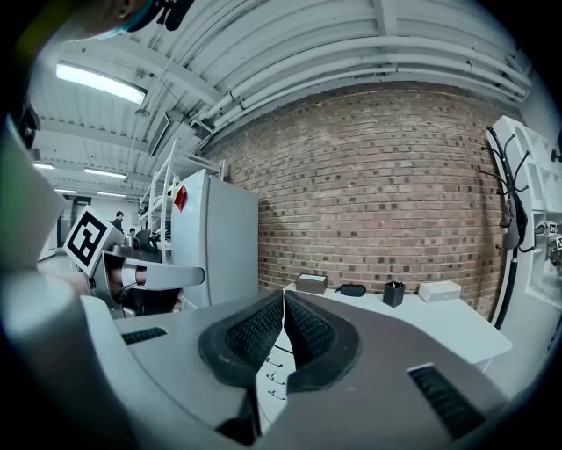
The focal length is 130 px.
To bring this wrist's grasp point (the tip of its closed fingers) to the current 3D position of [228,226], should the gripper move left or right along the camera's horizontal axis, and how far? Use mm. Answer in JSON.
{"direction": "left", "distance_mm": 358}

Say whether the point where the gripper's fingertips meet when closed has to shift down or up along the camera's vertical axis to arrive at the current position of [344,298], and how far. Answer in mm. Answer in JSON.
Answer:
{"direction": "down", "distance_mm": 402}

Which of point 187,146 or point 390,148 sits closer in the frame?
point 390,148

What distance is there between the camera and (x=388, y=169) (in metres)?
0.73

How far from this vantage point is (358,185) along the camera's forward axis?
0.83 m

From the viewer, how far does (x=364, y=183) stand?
81.3 centimetres

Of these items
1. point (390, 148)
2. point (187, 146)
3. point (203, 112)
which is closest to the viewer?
point (390, 148)

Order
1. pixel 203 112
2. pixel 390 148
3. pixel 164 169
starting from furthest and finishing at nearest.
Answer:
pixel 203 112, pixel 164 169, pixel 390 148

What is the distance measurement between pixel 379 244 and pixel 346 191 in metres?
0.43

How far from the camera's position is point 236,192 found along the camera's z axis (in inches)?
35.95

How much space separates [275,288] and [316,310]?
3.776ft

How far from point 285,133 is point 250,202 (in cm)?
76.4

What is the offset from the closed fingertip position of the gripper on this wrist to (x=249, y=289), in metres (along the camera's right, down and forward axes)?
(-0.266, 0.470, 0.904)

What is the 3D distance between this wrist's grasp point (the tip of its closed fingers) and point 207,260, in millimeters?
750

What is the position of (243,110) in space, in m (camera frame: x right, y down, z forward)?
(-0.434, -1.271, 1.157)

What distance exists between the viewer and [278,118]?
1.18 m

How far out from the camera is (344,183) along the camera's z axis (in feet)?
2.89

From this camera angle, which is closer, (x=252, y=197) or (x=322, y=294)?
(x=322, y=294)

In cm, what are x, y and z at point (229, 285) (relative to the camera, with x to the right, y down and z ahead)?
(-36.8, 40.9, 83.4)

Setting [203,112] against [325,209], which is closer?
[325,209]

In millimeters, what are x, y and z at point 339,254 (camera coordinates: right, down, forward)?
(394, 201, 881)

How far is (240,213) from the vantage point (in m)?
0.95

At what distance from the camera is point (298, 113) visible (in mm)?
1075

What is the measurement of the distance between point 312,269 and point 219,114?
2039mm

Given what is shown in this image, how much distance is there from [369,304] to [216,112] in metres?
2.19

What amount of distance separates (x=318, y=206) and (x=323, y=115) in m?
0.85

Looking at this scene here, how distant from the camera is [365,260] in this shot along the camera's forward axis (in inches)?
31.32
